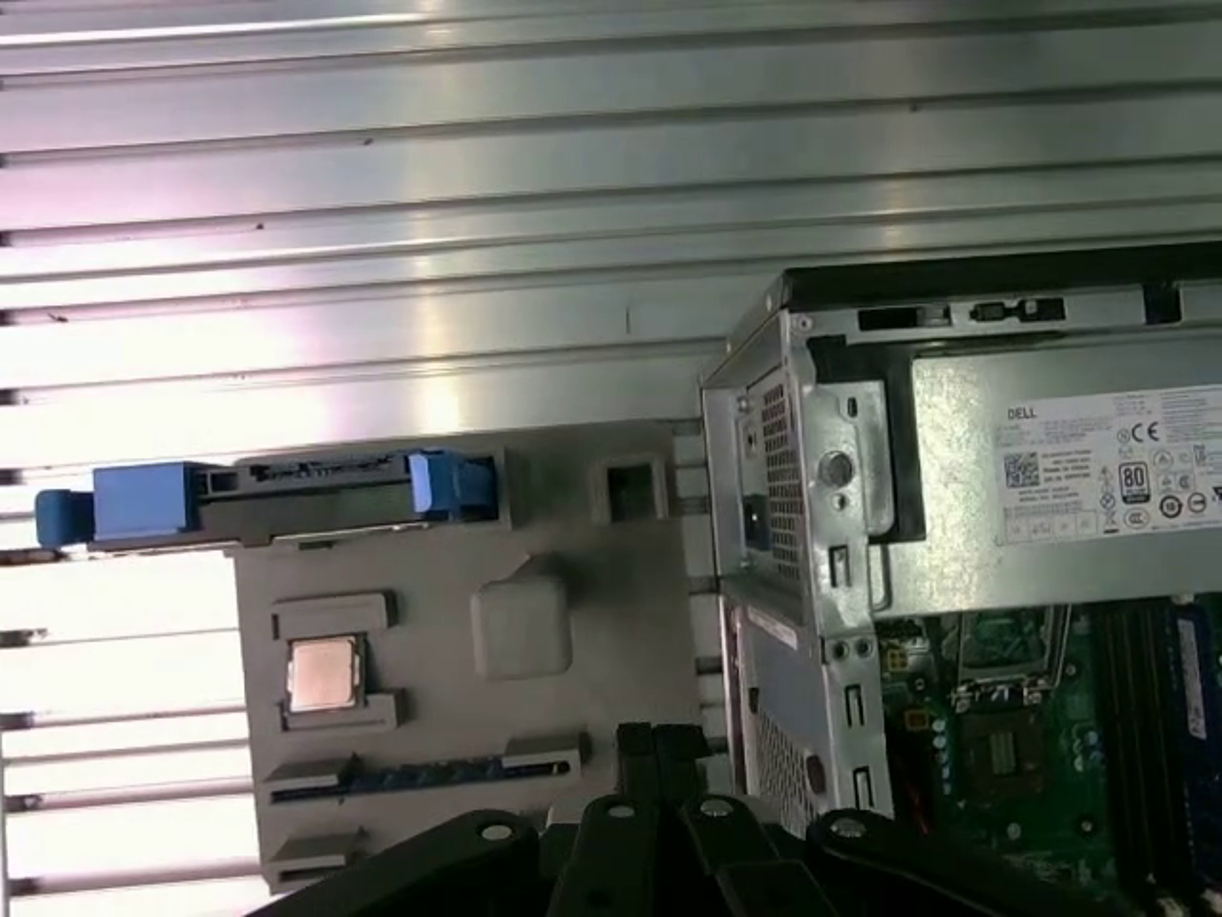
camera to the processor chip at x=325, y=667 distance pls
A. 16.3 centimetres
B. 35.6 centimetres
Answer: B
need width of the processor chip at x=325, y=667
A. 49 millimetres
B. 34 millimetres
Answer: B
